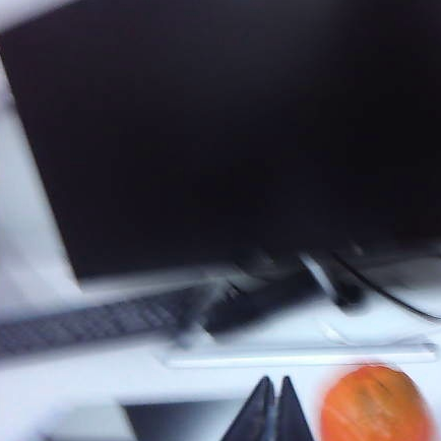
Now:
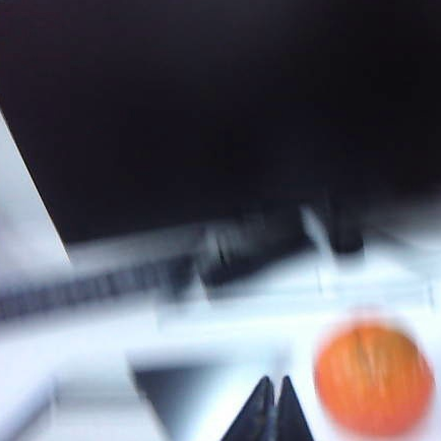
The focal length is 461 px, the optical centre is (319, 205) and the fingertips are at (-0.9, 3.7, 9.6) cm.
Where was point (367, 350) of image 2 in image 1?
[370, 393]
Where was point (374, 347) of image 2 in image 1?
[378, 391]
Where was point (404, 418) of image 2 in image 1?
out of view
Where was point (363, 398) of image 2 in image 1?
[368, 440]
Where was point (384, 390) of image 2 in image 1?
[389, 434]
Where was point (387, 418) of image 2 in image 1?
out of view
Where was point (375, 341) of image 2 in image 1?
[379, 386]
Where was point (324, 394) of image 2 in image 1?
[328, 434]
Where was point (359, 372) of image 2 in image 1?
[363, 414]
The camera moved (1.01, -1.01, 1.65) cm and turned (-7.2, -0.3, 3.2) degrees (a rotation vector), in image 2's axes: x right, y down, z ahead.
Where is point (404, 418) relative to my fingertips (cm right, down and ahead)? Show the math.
Same point in image 1: out of view, so can't triangulate
Depth by eye ≈ 25.4 cm
Right of the camera = (x − centre x) × depth ÷ focal length = (404 − 319) × 25.4 ÷ 461 = 4.7 cm
Down from the camera = (y − centre y) × depth ÷ focal length = (418 − 205) × 25.4 ÷ 461 = 11.7 cm
Offset = (right, down, depth) − fingertips = (4.7, 11.7, 25.4) − (-0.9, 3.7, 9.6) = (5.6, 8.0, 15.8) cm
Between the fingers? no
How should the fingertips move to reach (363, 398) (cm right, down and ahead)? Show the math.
Same point in image 1: (368, 440)
Lens distortion: small
Corrected for the turn = (368, 440) rotated by (7.2, 0.3, -3.2) degrees = (379, 368)
Shift in y = 368 − 398 = -30 px
Pixels from centre = 368 − 205 = 163 px
Depth = (focal length × move down − pixels from centre × move ahead) ÷ shift = (461 × (-1.01) − 163 × 1.65) ÷ (-30) = (-465.61 − 268.95) ÷ (-30) = -734.56 ÷ (-30) = 24.5 cm
Right of the camera = (x − centre x) × depth ÷ focal length = (363 − 319) × 24.5 ÷ 461 = 2.3 cm
Down from the camera = (y − centre y) × depth ÷ focal length = (398 − 205) × 24.5 ÷ 461 = 10.3 cm
Offset = (right, down, depth) − fingertips = (2.3, 10.3, 24.5) − (-0.9, 3.7, 9.6) = (3.2, 6.6, 14.9) cm
Between the fingers? no
